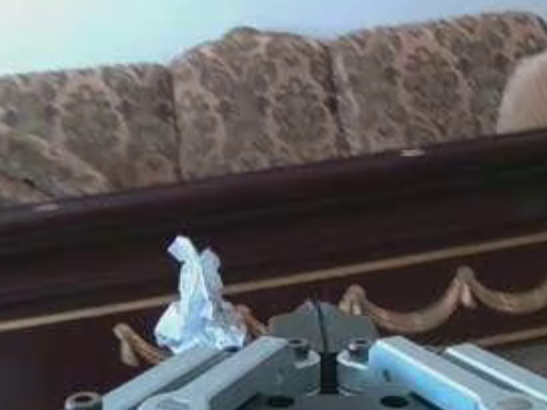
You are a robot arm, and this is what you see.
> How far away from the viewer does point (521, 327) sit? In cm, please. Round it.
Roughly 78cm.
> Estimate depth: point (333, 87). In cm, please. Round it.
Roughly 259cm.
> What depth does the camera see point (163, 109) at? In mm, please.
Roughly 2541mm.
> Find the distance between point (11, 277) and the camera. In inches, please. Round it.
Roughly 29in.
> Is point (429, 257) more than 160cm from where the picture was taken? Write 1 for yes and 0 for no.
0
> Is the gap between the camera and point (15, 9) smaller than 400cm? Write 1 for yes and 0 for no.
1
